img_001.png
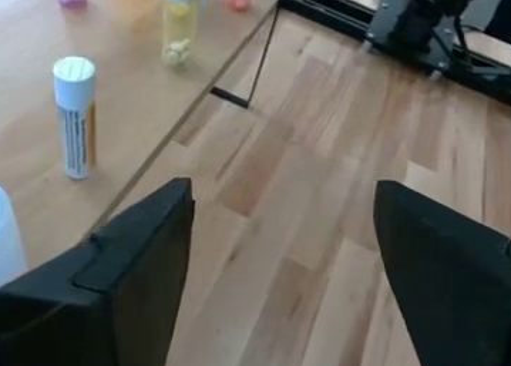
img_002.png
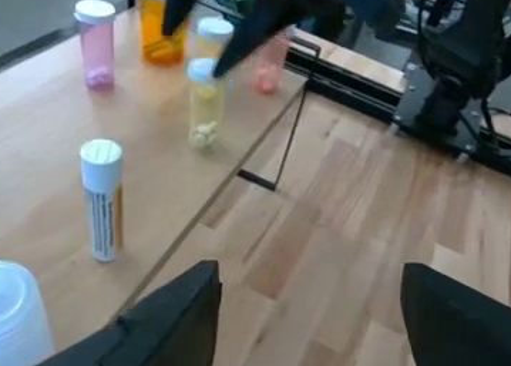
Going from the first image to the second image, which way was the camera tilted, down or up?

up

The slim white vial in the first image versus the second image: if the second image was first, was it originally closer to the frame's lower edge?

yes

